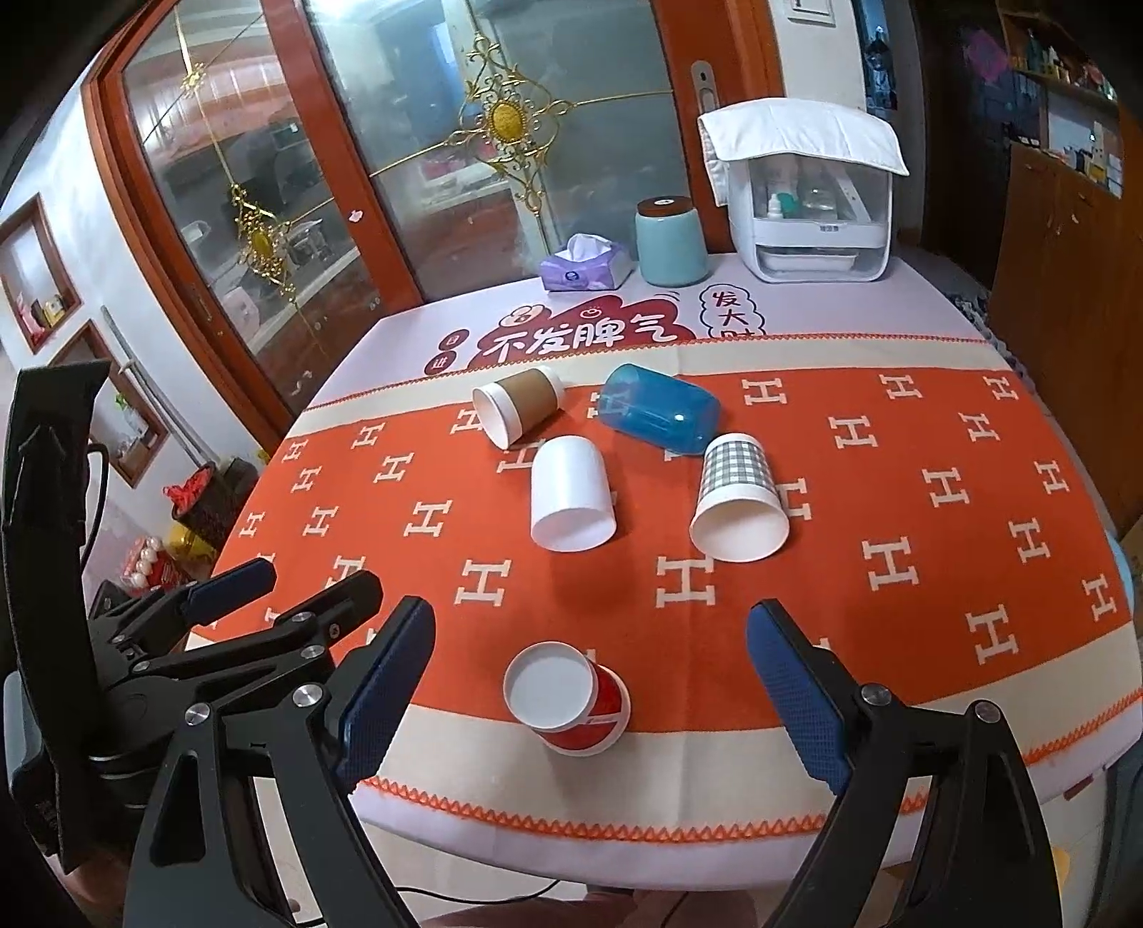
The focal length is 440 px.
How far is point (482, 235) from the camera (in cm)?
77.9
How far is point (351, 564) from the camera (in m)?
0.430
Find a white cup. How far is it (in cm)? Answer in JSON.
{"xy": [573, 513], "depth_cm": 34.3}
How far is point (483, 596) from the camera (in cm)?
37.2
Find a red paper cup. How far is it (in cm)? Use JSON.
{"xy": [561, 694], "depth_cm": 23.0}
